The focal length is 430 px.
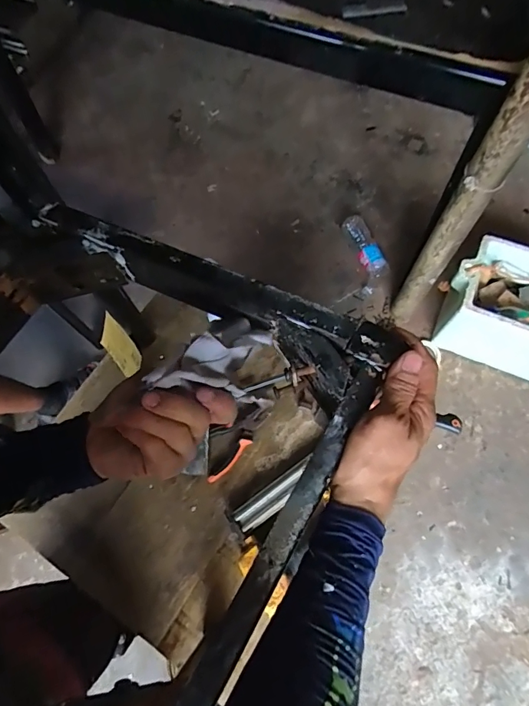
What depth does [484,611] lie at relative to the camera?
114.6 cm

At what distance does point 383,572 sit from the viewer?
3.940 ft

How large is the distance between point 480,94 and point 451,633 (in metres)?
1.286

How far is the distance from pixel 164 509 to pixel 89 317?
2.315 ft

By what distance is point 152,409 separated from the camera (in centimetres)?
32.3

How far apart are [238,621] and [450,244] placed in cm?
94.2

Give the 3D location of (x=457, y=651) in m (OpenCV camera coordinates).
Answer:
(0.512, 0.792, 1.130)

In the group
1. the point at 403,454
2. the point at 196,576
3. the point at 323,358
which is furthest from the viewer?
the point at 196,576

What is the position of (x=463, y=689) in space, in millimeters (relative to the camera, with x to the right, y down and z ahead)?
(519, 875, 1108)

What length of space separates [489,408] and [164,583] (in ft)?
3.472

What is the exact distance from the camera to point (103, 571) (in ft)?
2.278

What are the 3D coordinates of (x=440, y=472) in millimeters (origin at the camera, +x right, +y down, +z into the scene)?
(518, 352, 1255)

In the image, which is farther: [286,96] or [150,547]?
[286,96]

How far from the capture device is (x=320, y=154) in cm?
160.5

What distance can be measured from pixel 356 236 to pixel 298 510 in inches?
49.92

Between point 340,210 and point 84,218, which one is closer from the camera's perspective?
point 84,218

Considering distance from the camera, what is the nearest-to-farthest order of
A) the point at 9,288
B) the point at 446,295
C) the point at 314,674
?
the point at 314,674
the point at 9,288
the point at 446,295

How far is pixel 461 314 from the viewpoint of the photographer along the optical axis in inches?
44.30

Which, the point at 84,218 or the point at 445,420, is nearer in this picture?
the point at 84,218

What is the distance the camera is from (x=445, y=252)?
102.0 centimetres

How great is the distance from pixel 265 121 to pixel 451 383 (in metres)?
1.188

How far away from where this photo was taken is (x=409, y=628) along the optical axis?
1.150 metres

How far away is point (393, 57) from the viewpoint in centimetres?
79.0
